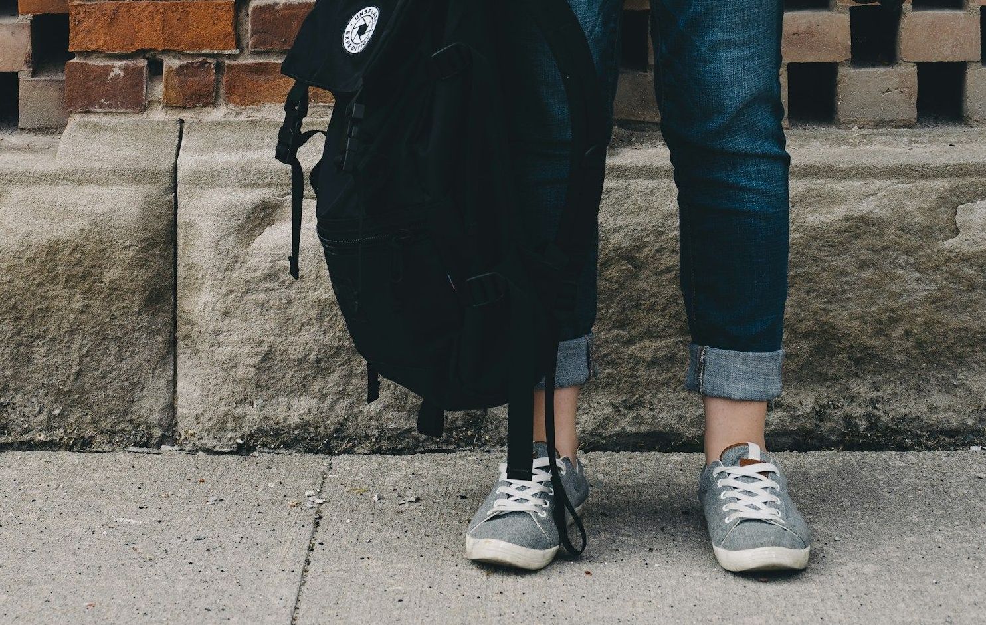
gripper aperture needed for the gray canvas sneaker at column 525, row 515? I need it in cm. I'd put it at 9.8 cm.
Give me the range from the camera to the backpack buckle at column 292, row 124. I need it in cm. I'd say 170.7 cm.
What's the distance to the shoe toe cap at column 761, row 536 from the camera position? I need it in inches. Estimated at 65.2 in.
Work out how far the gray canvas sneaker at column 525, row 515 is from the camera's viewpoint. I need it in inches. 67.1 in or so.
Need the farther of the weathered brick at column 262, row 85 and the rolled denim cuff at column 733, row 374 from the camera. The weathered brick is farther.
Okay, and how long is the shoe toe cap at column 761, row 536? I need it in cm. Roughly 8.7 cm.
